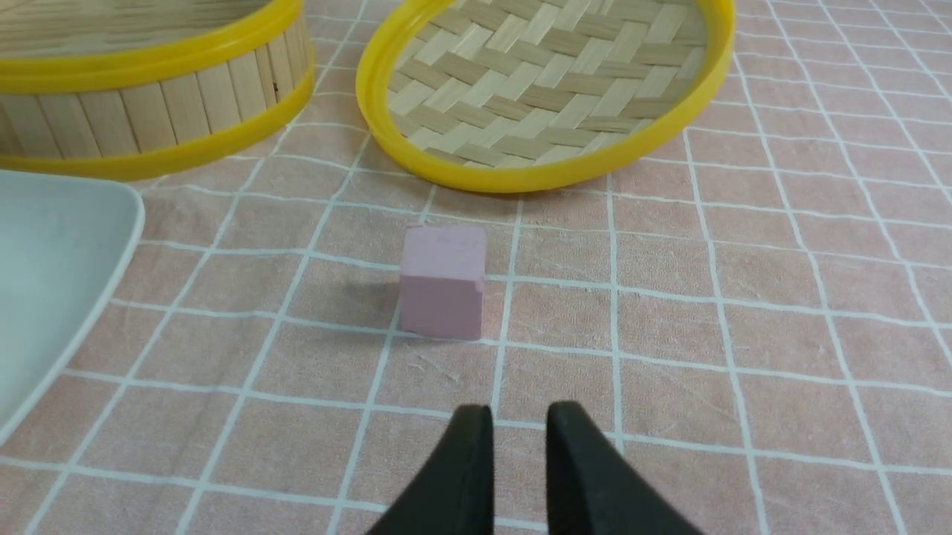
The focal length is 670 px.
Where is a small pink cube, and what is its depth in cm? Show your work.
Location: (444, 250)
Edge pixels: (440, 337), (444, 227)
Apparent span = √((444 - 440)² + (337 - 227)²) = 110 px
Actual span ≈ 4.7 cm
Depth = focal length × actual span / apparent span = 670 × 4.7 / 110 = 28.6 cm
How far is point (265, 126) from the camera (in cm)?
39.9
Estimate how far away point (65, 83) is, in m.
0.327
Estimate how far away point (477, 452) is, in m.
0.096
